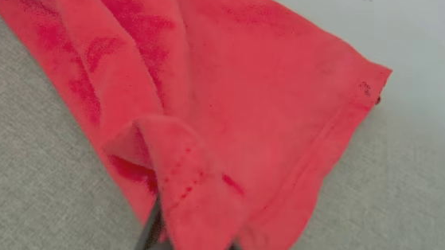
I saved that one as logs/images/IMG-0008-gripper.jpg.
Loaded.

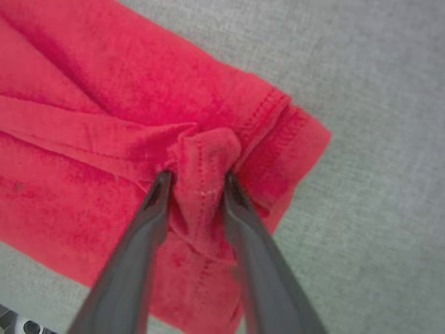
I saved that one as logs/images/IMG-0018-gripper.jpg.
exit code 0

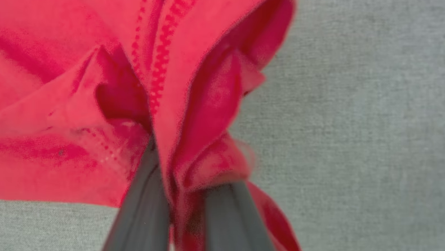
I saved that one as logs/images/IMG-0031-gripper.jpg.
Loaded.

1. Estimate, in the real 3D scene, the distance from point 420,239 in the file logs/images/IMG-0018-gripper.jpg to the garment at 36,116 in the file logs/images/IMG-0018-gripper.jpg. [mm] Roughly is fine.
190 mm.
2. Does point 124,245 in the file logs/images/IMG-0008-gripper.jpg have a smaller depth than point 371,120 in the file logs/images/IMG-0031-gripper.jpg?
No.
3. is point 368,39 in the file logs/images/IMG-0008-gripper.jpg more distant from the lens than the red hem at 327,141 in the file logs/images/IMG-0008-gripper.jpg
Yes.
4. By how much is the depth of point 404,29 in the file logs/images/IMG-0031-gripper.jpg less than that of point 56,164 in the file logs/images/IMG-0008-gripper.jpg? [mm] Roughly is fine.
41 mm.
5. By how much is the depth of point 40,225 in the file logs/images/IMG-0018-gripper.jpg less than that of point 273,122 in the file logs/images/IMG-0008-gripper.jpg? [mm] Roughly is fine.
125 mm.
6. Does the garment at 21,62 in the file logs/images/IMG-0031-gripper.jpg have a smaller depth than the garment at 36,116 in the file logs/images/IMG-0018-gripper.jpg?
No.
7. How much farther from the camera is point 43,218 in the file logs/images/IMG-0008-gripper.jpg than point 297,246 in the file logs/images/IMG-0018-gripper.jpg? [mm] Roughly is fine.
55 mm.
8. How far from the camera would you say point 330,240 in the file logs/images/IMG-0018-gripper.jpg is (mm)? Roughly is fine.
111 mm.
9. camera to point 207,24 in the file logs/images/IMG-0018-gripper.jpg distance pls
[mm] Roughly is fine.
97 mm.
